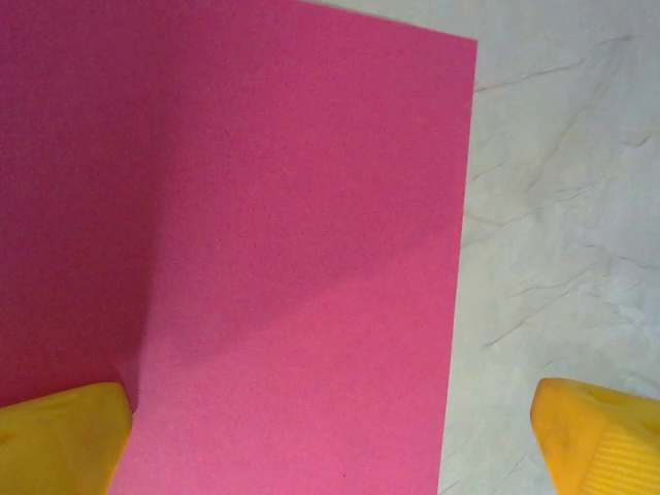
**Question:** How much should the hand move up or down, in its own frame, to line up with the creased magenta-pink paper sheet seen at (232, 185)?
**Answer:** up by 44mm

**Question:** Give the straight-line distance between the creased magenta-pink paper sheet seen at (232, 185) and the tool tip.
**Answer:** 55mm

